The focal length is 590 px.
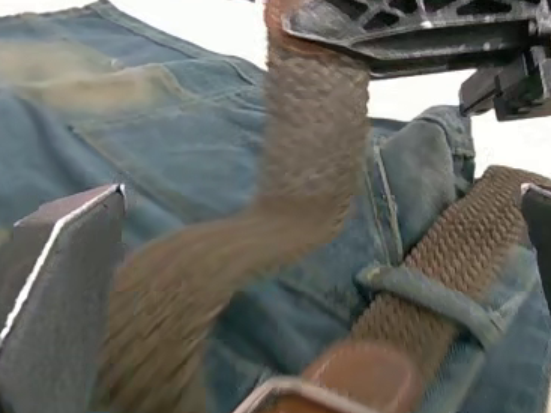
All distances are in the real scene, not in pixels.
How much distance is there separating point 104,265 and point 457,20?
0.403 ft

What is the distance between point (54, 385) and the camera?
0.07m

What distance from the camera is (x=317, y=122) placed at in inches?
6.51

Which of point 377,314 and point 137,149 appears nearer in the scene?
point 377,314

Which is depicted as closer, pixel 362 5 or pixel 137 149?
pixel 362 5

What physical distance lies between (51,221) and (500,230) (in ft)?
0.74

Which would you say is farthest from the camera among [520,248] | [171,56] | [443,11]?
[171,56]

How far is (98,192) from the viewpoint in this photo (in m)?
0.09

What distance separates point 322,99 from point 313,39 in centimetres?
1.8

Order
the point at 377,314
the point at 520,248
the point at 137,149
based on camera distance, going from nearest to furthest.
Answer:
the point at 377,314
the point at 520,248
the point at 137,149

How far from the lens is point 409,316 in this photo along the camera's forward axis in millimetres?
215

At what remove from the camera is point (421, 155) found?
0.30m

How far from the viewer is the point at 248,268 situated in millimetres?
147

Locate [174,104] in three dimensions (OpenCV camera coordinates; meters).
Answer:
(-0.064, -0.065, 0.376)

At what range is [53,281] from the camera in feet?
0.23

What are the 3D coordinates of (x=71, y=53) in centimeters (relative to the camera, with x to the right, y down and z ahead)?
(-14.8, -11.1, 42.4)

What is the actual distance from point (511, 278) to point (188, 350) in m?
0.16

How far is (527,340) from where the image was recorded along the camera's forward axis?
23.1cm

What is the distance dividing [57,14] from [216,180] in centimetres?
30.1

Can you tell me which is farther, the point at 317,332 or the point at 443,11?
the point at 317,332

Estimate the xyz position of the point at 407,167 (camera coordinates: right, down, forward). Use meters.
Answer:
(0.066, -0.019, 0.295)

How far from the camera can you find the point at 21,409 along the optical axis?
64 millimetres
